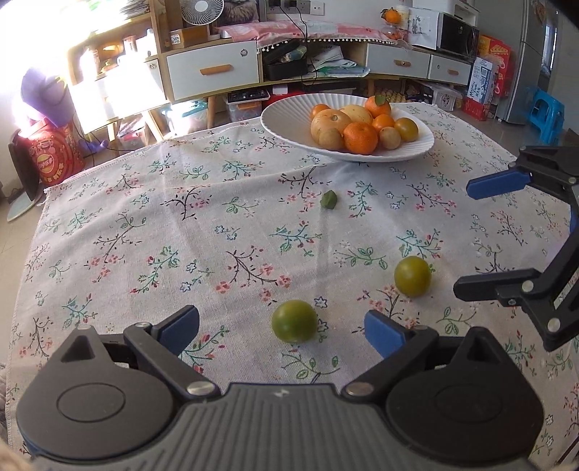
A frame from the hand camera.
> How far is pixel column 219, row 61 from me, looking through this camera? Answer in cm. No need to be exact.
85
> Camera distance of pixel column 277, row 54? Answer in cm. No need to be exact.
89
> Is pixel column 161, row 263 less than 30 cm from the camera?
Yes
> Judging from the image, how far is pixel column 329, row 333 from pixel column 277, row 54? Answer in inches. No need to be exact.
44
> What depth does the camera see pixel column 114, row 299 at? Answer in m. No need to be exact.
0.18
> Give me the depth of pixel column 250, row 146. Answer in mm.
335
